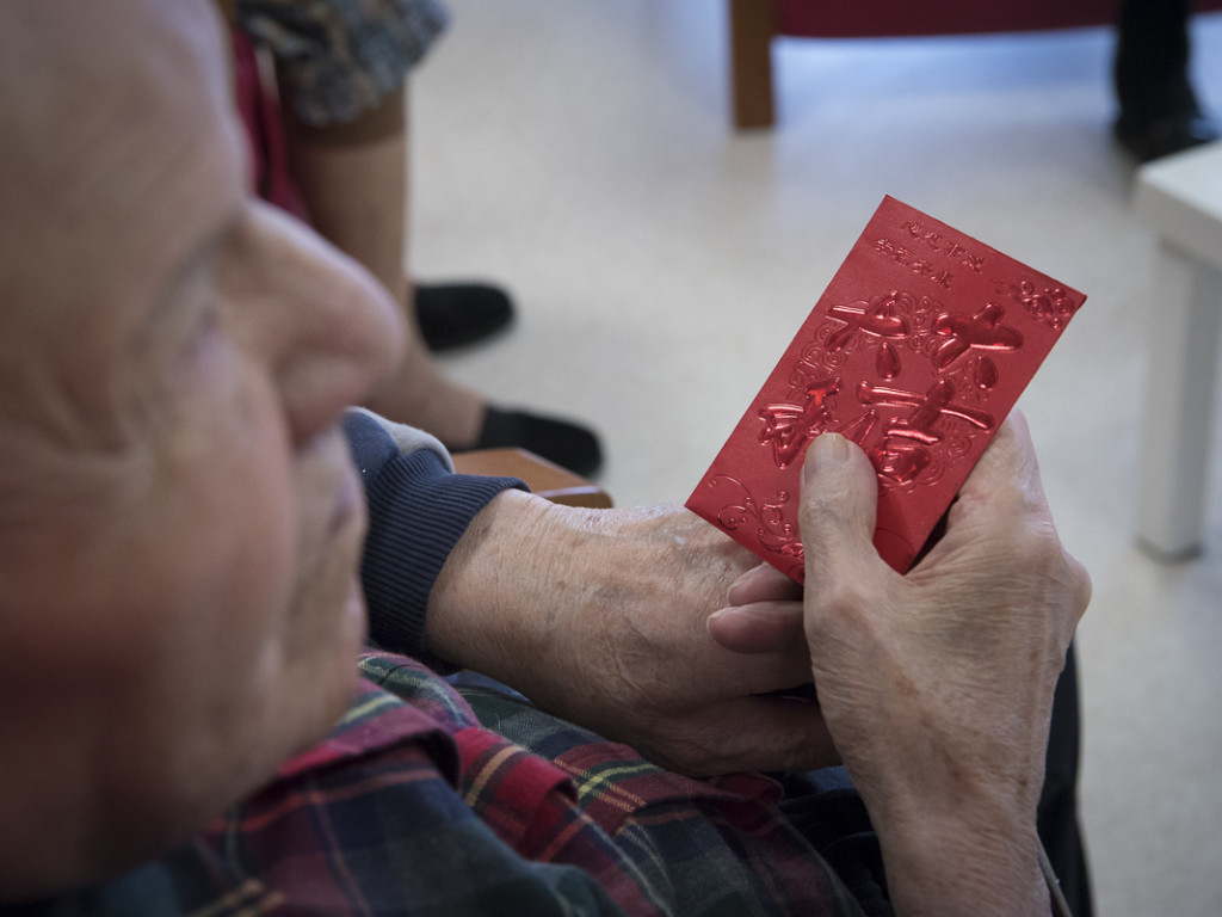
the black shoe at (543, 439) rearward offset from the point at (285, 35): 0.4m
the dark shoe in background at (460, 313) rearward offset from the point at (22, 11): 1.8m
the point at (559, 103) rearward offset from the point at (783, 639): 2.0m
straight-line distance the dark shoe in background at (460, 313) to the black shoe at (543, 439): 0.4m
